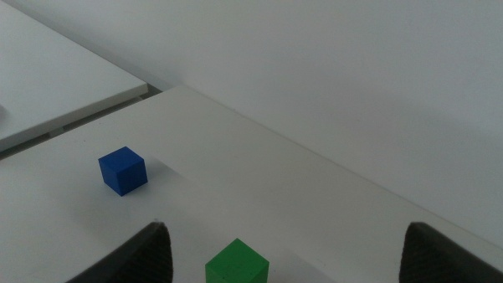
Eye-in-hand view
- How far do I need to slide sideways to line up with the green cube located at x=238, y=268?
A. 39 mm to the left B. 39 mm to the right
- A. 39 mm to the left
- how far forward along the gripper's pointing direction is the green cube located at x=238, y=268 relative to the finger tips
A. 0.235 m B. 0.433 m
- A. 0.235 m
